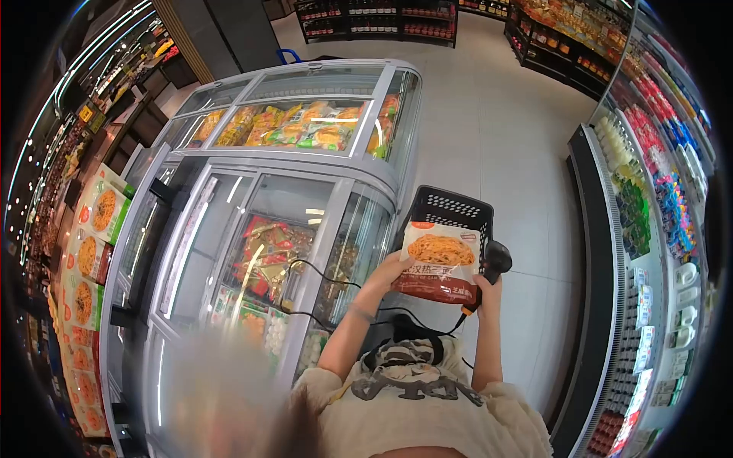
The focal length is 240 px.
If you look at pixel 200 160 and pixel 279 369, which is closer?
pixel 279 369

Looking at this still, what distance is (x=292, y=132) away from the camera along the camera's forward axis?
1133 mm

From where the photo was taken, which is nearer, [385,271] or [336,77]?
[385,271]

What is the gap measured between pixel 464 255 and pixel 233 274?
1082 mm

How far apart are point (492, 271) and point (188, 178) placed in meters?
1.173

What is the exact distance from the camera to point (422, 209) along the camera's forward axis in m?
1.228

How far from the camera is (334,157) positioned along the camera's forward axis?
0.726 meters

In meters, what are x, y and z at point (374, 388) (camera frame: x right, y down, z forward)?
(0.011, 0.209, 0.258)

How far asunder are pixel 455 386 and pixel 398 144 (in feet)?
3.060

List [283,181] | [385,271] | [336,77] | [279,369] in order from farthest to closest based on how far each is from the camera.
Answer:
[336,77]
[283,181]
[279,369]
[385,271]

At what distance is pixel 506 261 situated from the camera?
1.324ft

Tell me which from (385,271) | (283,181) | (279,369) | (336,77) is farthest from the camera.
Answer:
(336,77)

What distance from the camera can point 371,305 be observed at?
16.60 inches

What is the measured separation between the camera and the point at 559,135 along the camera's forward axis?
1483 mm

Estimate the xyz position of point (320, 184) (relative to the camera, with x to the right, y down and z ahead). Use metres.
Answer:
(-0.142, -0.139, 0.718)

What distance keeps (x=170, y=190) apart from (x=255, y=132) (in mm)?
772

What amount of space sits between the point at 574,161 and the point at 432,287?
6.670 ft

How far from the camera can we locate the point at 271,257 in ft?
3.490

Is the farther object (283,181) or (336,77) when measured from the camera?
(336,77)

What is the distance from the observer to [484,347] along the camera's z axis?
364 millimetres

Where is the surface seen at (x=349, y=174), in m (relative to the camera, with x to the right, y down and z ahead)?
(-0.051, -0.165, 0.692)

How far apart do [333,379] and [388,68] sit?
3.796ft

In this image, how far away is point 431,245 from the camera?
48.9 cm
